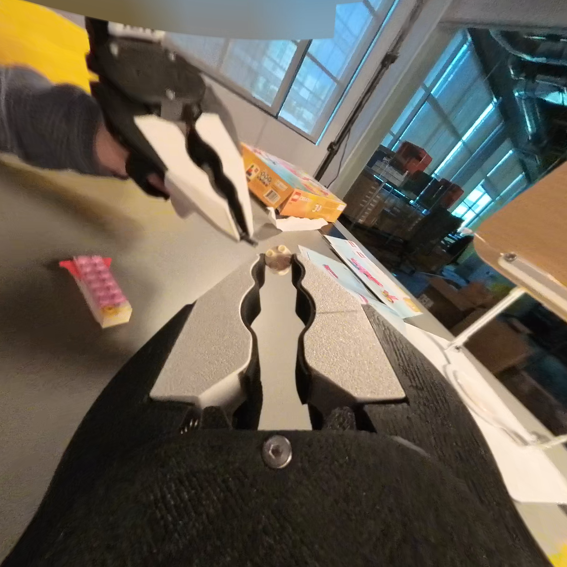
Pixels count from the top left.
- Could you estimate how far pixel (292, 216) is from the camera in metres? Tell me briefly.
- 0.538 meters, roughly.
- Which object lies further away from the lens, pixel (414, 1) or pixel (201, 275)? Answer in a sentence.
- Pixel (414, 1) is the more distant one.
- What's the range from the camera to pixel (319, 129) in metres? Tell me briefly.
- Close to 3.336 meters.
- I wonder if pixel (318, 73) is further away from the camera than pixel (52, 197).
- yes
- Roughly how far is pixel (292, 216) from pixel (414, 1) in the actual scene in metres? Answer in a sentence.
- I'd say 3.905 meters.
